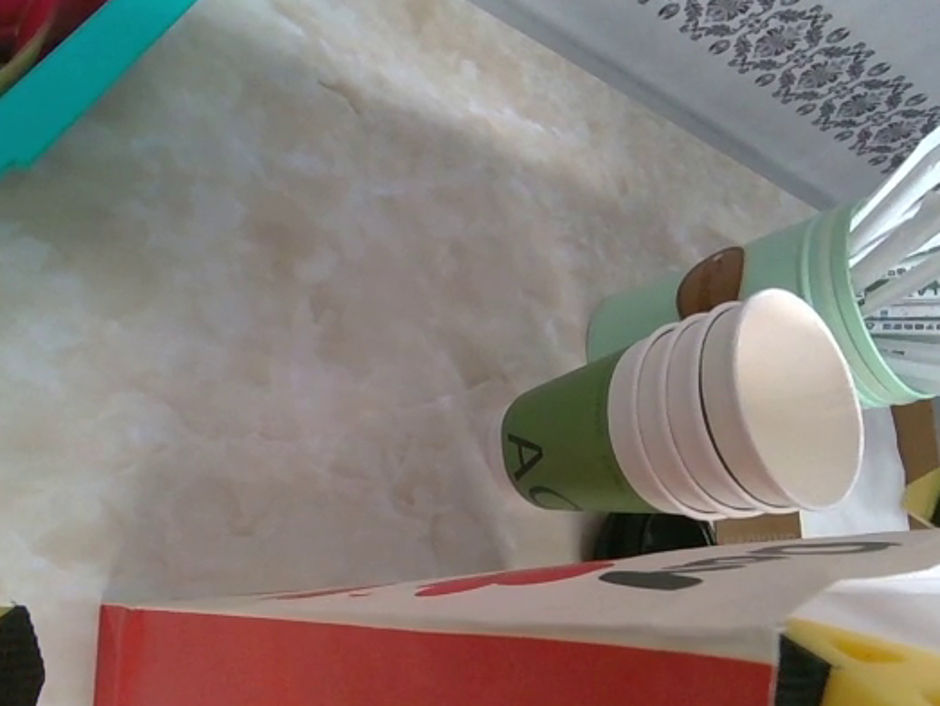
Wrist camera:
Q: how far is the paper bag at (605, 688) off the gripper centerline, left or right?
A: 2.2 cm right
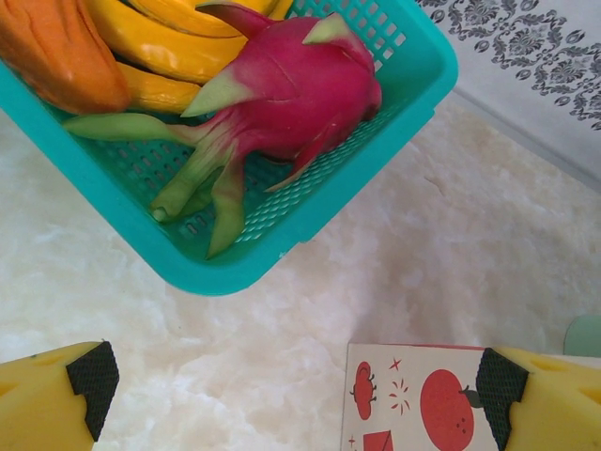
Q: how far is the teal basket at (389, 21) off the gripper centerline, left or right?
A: 7.0 cm right
